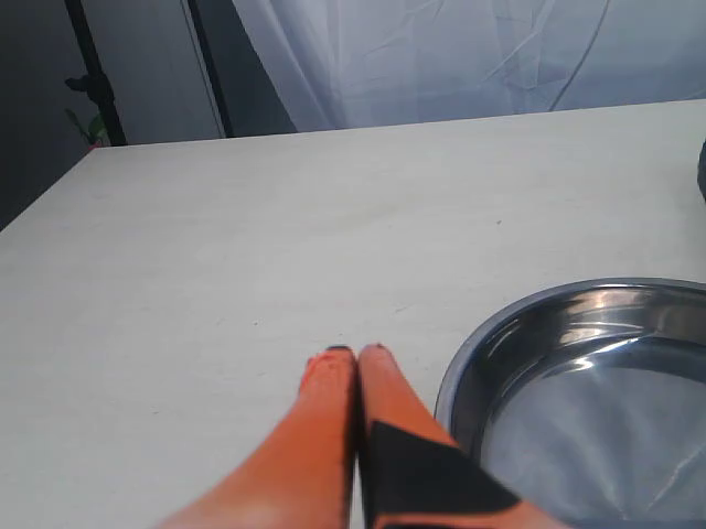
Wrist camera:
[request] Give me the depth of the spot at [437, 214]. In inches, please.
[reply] 19.6 in
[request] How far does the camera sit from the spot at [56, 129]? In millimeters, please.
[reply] 1385 mm
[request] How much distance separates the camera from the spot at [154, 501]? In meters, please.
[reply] 0.298 m
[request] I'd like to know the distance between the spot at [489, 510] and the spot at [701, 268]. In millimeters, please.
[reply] 409 mm
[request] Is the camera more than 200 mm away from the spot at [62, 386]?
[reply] yes
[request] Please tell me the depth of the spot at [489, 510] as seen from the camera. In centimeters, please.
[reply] 6.0 cm
